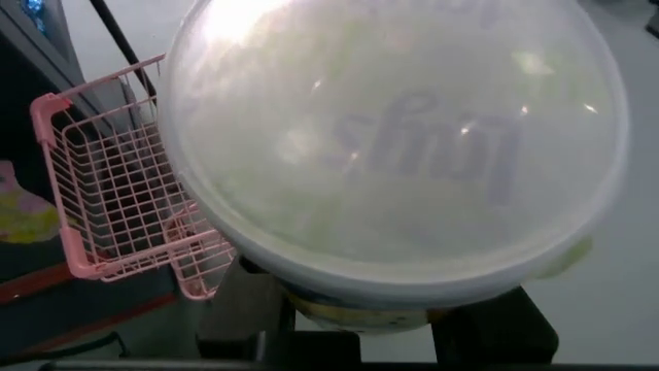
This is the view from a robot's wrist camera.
[request] How far does the camera sit from the spot at x=98, y=268? (Unit: cm)
[reply] 46.1 cm
[request] Depth-wise, how much farther is the spot at x=135, y=296 than the spot at x=79, y=88? (Unit: cm)
[reply] 48.9 cm
[request] What's the distance to the spot at x=39, y=94 from the camera position? (Unit: cm)
[reply] 56.5 cm
